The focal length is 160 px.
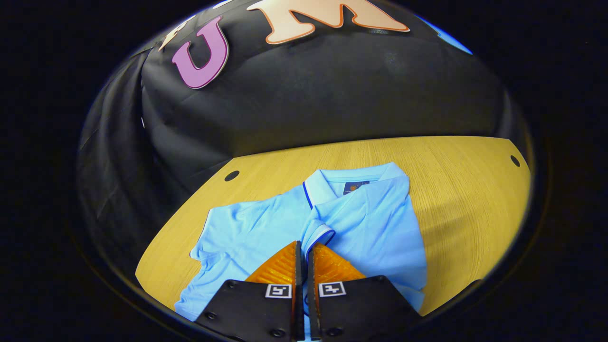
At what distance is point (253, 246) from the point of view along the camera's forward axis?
18.9 centimetres

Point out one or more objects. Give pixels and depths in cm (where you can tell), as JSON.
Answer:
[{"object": "wooden table", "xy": [455, 180]}, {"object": "light blue polo shirt", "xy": [266, 228], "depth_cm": 21.7}]

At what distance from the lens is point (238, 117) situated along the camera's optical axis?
38.9cm

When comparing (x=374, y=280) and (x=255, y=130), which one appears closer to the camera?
(x=374, y=280)

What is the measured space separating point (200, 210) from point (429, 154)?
572mm

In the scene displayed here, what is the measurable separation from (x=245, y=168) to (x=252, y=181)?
107 millimetres

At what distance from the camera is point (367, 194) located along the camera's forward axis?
19.5 cm

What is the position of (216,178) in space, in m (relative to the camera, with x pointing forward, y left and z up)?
(0.457, 0.299, -0.014)

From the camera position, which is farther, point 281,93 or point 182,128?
point 182,128

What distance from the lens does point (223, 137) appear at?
454mm

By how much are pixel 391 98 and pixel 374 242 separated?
12.97 inches

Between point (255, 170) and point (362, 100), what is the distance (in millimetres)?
347

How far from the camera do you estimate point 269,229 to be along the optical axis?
0.215 metres

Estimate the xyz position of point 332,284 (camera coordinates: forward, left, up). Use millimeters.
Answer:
(65, -16, -72)

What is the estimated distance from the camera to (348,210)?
0.620ft

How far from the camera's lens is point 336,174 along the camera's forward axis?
0.281m

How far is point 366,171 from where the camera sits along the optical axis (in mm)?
258

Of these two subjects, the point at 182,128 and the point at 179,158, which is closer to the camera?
the point at 182,128
